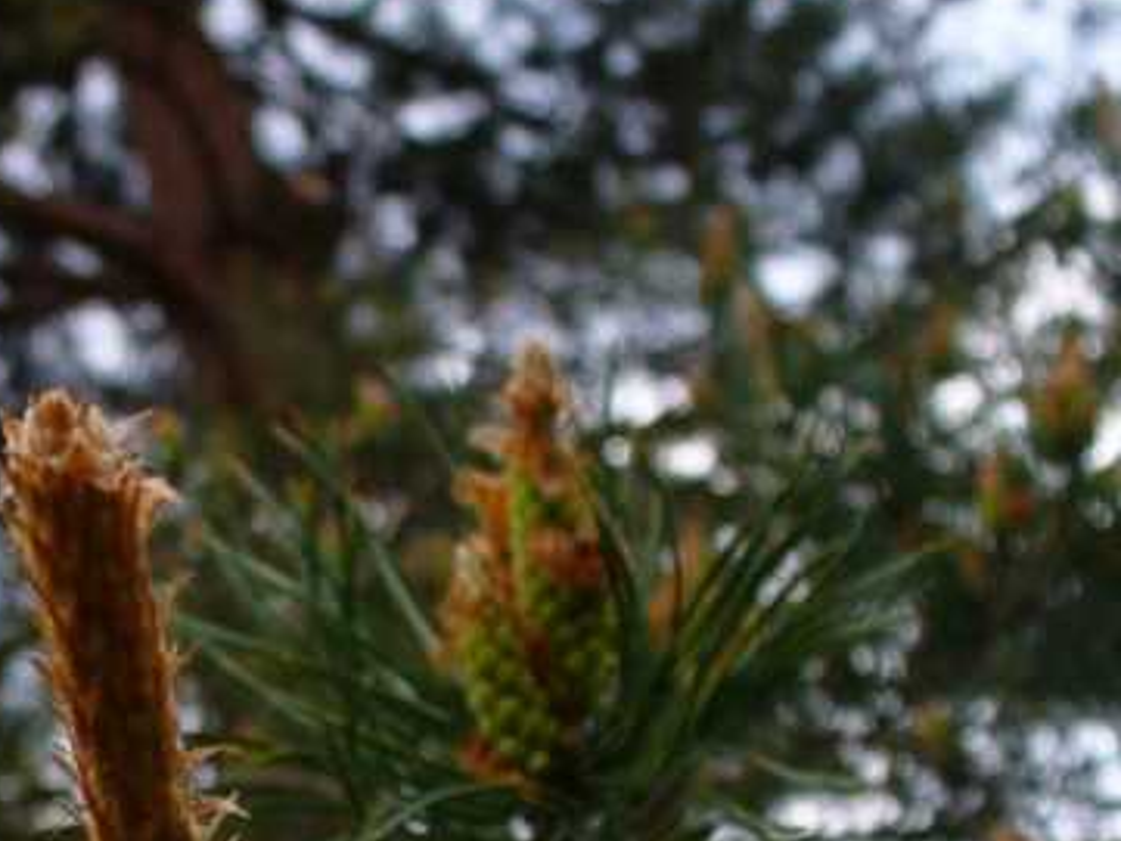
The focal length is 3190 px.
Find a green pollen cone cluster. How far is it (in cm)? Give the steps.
Location: (529, 588)
Edge pixels: (529, 783), (532, 349)
Span in pixels = sqrt((532 - 529)^2 + (783 - 349)^2) = 434 px
Actual span: about 4.4 cm
Distance from the camera = focal length * actual span / span in pixels = 3190 * 4.4 / 434 = 32.3 cm
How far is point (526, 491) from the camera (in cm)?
31.9
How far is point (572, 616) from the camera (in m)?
0.32
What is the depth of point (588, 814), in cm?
33.2
